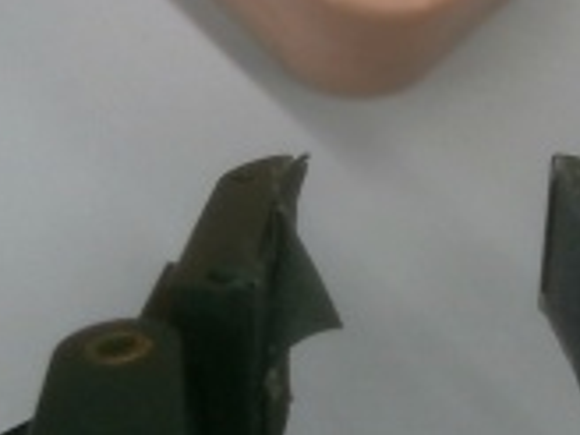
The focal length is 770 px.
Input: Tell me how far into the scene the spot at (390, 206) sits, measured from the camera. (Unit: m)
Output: 0.154 m.
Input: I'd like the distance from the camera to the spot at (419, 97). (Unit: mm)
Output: 159 mm.
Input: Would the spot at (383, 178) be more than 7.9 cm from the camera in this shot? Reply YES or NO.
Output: YES.
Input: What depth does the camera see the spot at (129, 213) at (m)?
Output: 0.151 m.
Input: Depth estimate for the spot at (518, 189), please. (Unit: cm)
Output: 15.7 cm.
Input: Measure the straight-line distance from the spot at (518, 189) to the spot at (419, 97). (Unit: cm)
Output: 2.8 cm.
